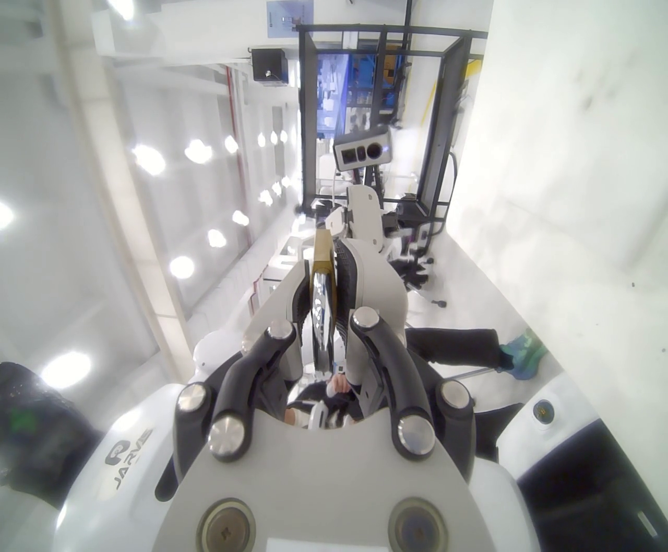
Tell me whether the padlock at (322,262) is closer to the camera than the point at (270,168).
Yep.
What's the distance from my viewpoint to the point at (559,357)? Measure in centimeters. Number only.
22.9
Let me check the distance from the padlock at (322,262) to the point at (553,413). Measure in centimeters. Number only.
66.8
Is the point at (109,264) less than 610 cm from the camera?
Yep.
